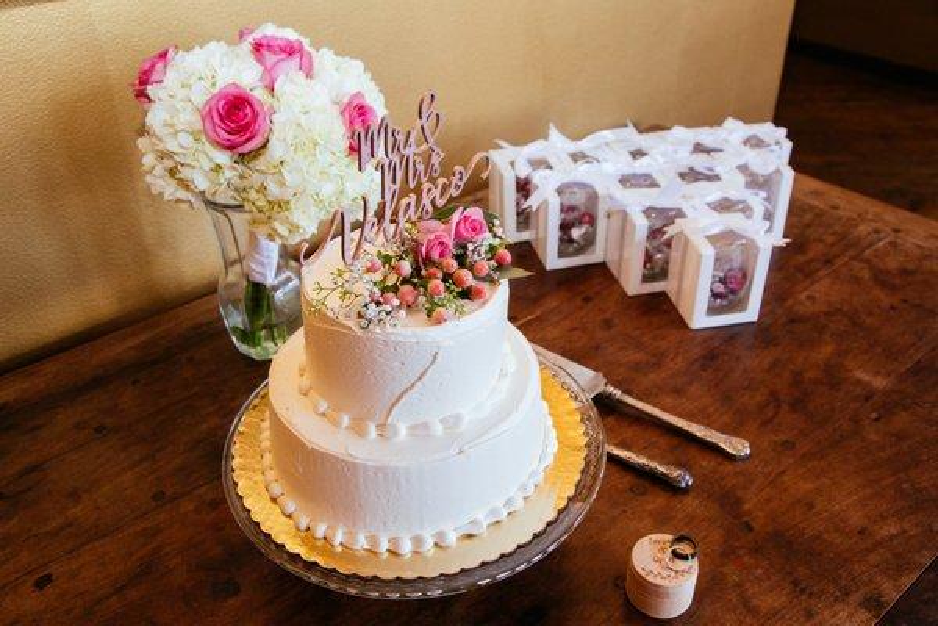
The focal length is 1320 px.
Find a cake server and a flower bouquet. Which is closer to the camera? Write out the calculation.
Cake server: at (655, 413), depth ≈ 118.1 cm
Flower bouquet: at (258, 158), depth ≈ 104.0 cm
Comparison: 104.0 < 118.1
Closer to the camera: flower bouquet
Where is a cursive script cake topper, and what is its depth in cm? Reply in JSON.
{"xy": [399, 174], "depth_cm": 100.0}
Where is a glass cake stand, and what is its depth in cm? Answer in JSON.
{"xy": [444, 581], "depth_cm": 98.3}
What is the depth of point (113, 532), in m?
1.078
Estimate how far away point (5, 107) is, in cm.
119.1
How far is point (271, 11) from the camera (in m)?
1.334
